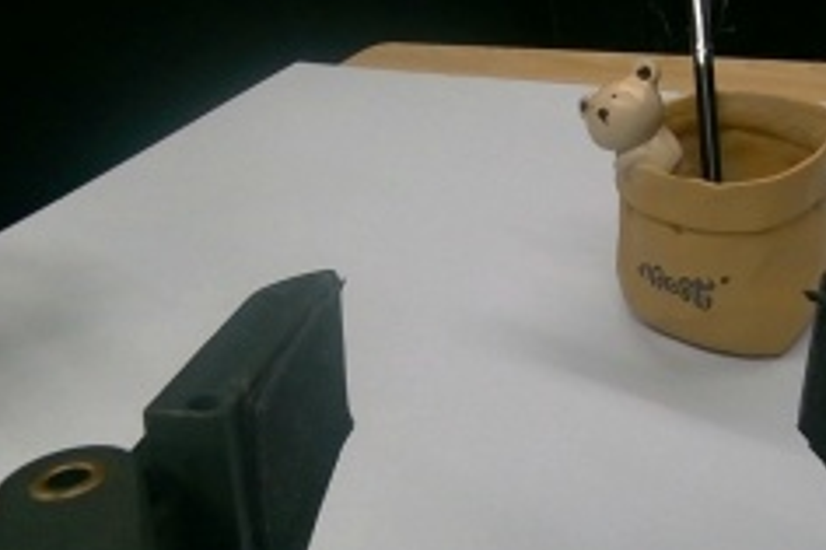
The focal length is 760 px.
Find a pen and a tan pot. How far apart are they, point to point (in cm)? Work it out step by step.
Pen: at (705, 61), depth: about 28.7 cm
Tan pot: at (729, 246), depth: about 25.6 cm
Difference across the image: about 7.2 cm
Depth difference = 28.7 - 25.6 = 3.1 cm
Straight-line distance = sqrt(difference across the image^2 + depth difference^2) = sqrt(7.2^2 + 3.1^2) = 7.8 cm
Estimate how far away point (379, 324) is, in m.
0.359
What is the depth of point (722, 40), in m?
1.955
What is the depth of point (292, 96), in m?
0.638
